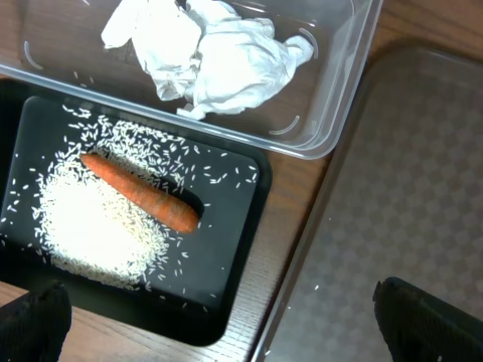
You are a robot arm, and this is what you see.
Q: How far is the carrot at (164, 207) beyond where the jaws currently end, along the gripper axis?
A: Roughly 188 mm.
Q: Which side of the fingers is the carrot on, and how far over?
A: Left: 51 mm.
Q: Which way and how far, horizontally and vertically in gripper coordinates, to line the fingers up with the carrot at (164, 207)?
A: Left: 51 mm, down: 82 mm.
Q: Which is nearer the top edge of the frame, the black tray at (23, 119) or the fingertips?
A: The black tray at (23, 119).
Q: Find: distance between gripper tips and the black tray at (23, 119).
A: Roughly 326 mm.
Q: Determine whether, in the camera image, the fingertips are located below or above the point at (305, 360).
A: Above.
